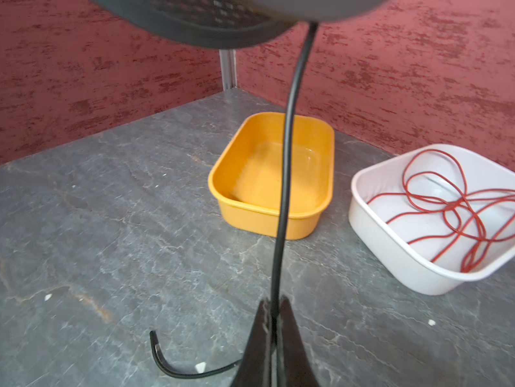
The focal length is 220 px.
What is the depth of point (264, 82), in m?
0.66
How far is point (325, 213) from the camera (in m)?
0.34
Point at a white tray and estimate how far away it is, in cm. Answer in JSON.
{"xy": [399, 261], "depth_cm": 24.0}
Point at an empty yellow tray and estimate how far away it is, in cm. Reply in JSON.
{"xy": [252, 174], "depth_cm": 39.8}
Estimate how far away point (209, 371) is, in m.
0.20
